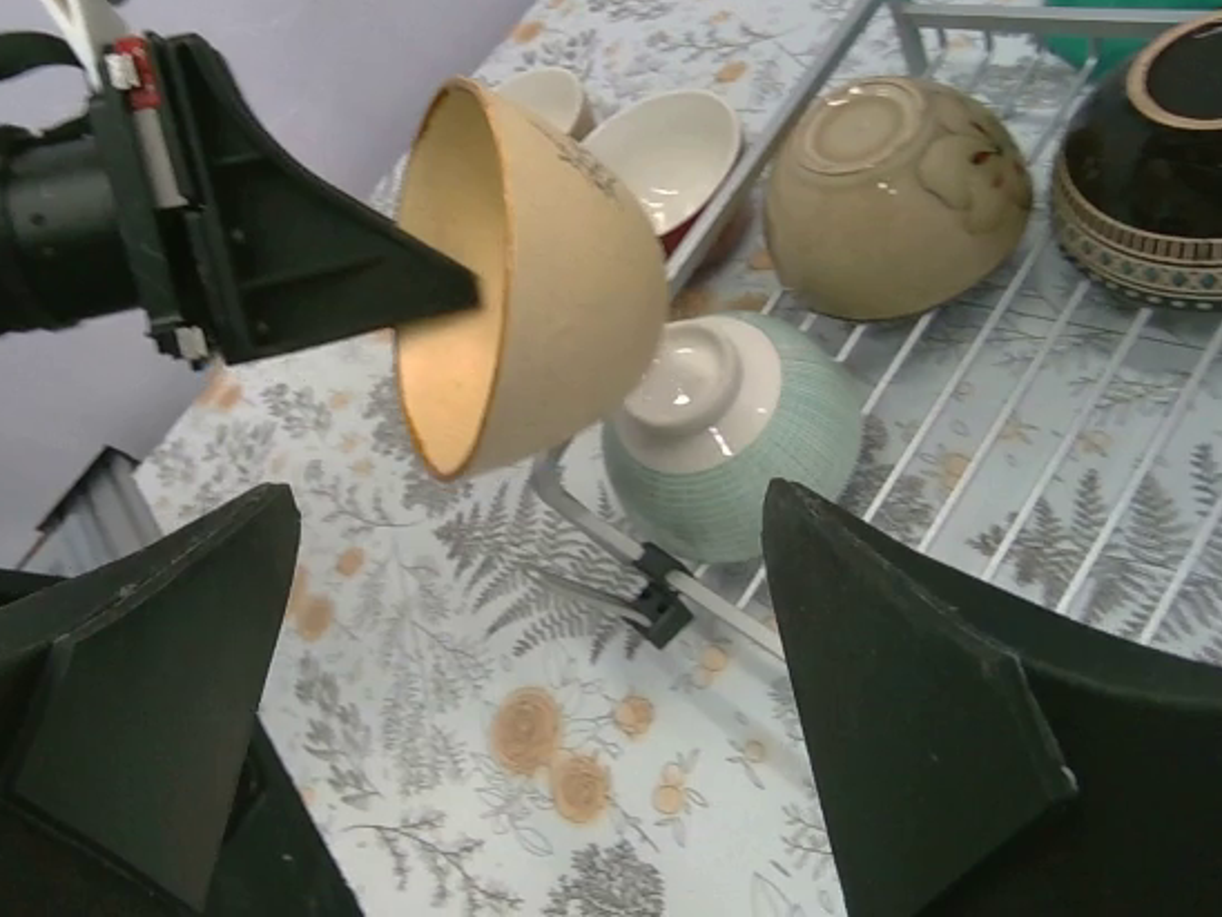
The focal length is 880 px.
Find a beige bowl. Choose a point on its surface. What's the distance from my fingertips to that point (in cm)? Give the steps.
Where the fingertips would meet: at (527, 504), depth ≈ 14.9 cm
Beige bowl: at (502, 380), depth ≈ 21.3 cm
Ahead = object depth - fingertip depth = 21.3 - 14.9 = 6.4 cm
Right of the fingertips ≈ -0.7 cm
Down from the fingertips ≈ -2.2 cm
Distance = sqrt(ahead^2 + right^2 + down^2) = sqrt(6.4^2 + (-0.7)^2 + (-2.2)^2) = 6.8 cm
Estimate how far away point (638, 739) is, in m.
0.380
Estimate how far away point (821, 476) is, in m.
0.329
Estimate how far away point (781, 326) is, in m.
0.358
